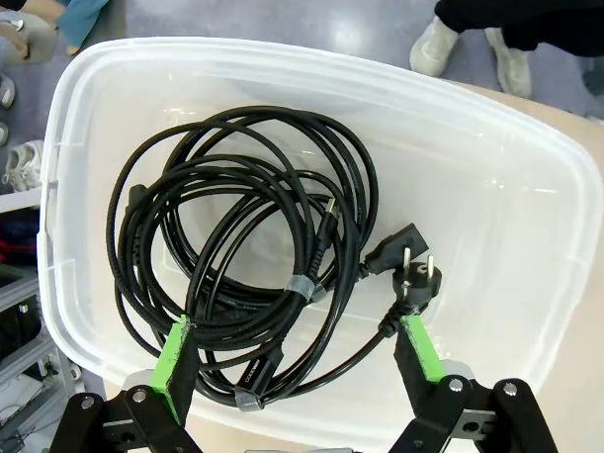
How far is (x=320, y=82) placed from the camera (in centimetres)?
17.3

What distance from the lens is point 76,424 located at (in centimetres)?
7.3

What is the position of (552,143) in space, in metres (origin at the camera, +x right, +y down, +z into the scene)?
(0.132, -0.044, 0.154)

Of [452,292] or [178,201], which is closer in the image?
[178,201]

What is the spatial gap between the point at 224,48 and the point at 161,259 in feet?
0.626

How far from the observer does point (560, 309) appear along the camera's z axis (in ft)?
0.555

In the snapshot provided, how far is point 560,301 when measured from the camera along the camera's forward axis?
0.170 metres

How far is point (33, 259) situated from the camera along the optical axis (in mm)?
1184

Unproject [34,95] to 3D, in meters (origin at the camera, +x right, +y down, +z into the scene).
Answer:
(-1.195, -0.595, 1.208)

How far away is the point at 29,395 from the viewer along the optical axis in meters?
1.208

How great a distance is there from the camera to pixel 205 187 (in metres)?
0.235

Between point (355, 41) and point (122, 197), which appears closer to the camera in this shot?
point (122, 197)

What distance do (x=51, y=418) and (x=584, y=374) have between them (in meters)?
1.802

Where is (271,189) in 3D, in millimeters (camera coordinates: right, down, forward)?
(-19, -23, 222)

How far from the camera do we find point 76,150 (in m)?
0.196

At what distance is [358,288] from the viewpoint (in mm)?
286

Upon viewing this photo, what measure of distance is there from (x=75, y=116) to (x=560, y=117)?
0.376 metres

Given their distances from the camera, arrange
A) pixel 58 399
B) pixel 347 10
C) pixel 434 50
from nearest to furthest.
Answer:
1. pixel 434 50
2. pixel 347 10
3. pixel 58 399

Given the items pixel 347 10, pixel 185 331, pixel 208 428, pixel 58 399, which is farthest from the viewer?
pixel 58 399

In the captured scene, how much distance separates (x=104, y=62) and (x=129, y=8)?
132.7 cm

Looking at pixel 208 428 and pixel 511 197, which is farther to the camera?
pixel 208 428

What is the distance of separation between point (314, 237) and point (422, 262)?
0.289 ft

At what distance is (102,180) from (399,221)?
22.6 centimetres
